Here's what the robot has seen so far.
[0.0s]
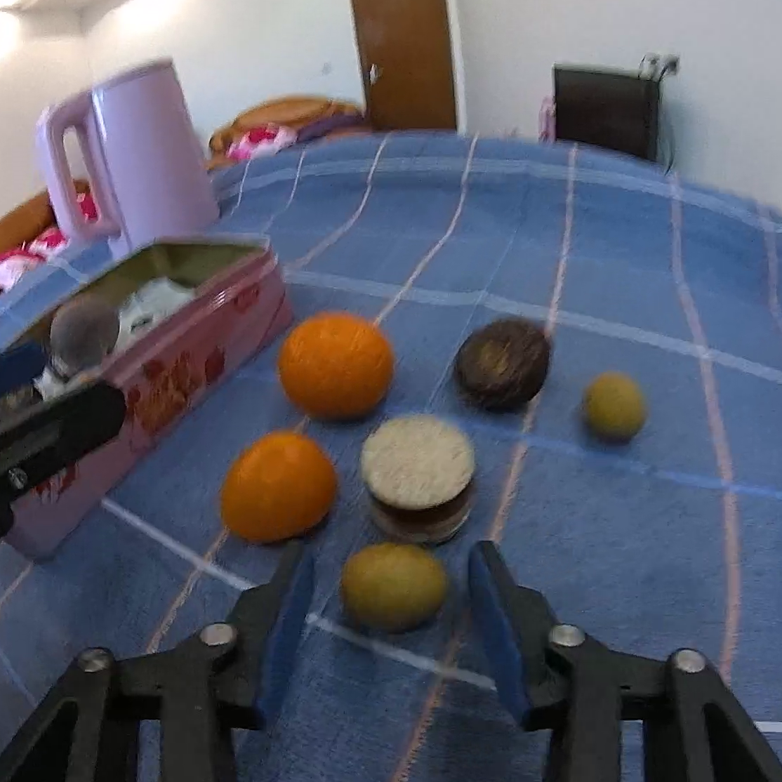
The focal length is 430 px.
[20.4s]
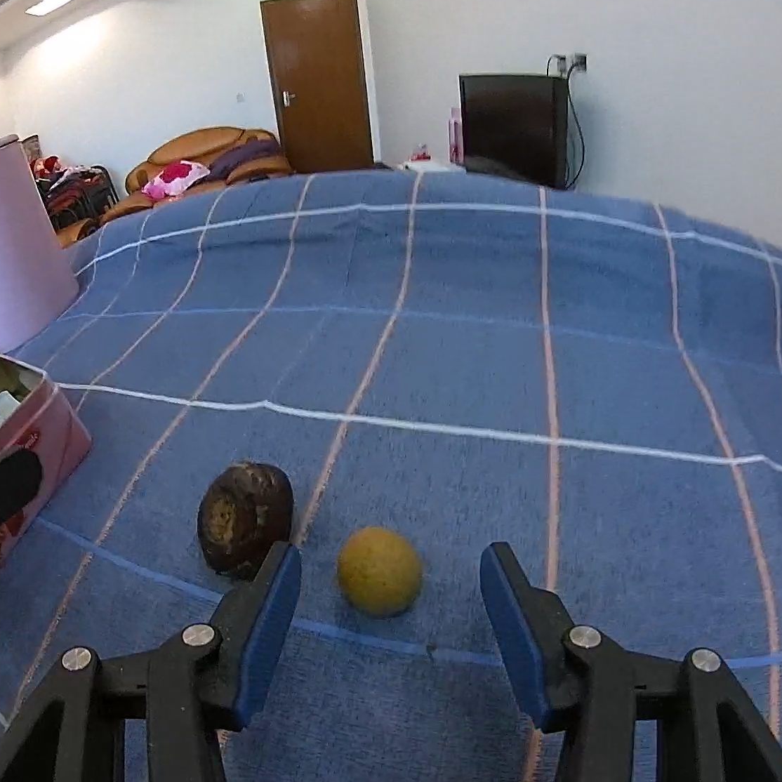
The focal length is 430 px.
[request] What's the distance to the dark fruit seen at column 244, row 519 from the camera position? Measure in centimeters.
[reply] 12.8 cm.
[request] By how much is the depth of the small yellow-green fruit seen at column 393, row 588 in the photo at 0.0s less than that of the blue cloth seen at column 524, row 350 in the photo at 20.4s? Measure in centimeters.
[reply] 10.8 cm.
